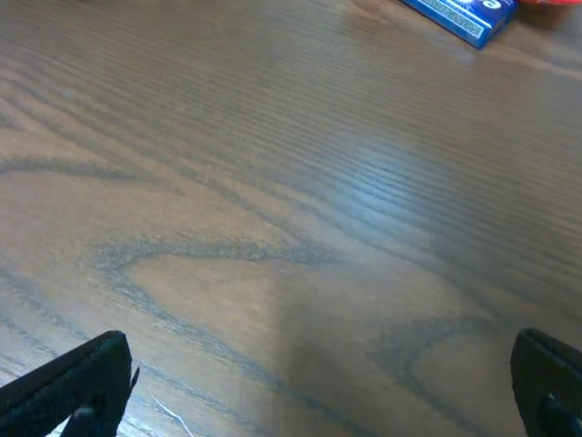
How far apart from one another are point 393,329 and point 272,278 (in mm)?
61

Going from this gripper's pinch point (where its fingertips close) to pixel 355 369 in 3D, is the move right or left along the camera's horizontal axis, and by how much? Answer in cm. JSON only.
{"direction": "right", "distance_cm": 2.3}

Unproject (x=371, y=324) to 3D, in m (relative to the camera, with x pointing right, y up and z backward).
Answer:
(0.037, -0.049, -0.179)

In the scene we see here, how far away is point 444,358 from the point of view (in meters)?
0.172

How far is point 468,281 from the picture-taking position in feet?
0.617

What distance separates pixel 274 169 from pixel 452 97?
12.3 cm

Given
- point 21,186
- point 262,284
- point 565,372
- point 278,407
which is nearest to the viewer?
point 565,372

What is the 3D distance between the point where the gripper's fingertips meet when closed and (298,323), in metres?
0.085

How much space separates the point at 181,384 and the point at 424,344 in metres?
0.108

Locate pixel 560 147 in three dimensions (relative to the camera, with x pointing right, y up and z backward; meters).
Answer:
(0.162, 0.043, -0.224)

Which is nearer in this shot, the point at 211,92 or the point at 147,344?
the point at 147,344

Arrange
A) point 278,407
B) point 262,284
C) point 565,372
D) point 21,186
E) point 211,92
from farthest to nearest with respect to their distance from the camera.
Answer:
point 211,92
point 21,186
point 262,284
point 278,407
point 565,372

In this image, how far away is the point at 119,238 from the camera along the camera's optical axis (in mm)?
197

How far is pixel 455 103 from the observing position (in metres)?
0.238

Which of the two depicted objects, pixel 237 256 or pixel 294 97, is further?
pixel 294 97

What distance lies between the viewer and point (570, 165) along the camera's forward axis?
0.219 metres

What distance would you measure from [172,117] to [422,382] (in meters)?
0.190

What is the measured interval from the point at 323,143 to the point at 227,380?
5.18 inches

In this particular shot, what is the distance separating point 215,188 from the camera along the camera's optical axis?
209 millimetres

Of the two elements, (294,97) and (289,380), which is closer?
(289,380)

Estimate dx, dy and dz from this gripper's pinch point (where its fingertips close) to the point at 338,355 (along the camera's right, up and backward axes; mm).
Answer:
(16, -26, -78)

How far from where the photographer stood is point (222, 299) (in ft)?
0.603

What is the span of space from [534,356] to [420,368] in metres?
0.097

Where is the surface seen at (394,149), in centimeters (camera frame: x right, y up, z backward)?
(6.0, 3.9, -22.2)

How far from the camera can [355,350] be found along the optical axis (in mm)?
174

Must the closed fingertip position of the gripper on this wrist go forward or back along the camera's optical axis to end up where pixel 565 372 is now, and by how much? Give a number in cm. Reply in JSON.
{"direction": "back", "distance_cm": 2.5}

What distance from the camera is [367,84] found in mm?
244
